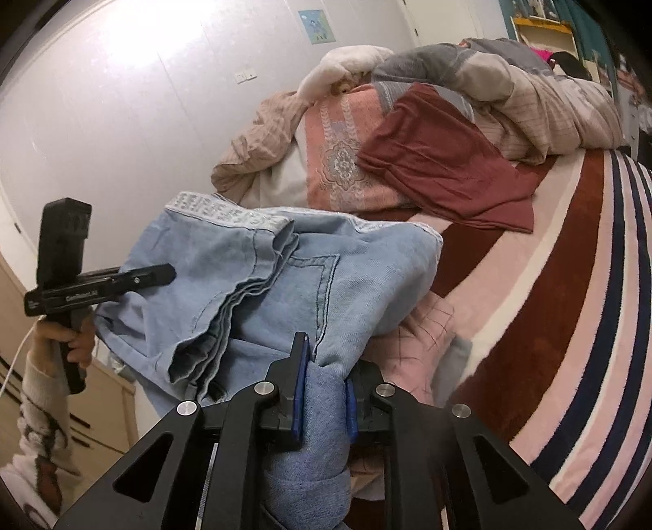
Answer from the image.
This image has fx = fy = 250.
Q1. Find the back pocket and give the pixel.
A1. (310, 285)

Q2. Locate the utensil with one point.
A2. utensil not visible

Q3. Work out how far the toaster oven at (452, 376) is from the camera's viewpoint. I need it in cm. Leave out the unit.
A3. toaster oven not found

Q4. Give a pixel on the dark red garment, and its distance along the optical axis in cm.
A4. (444, 163), 32.5 centimeters

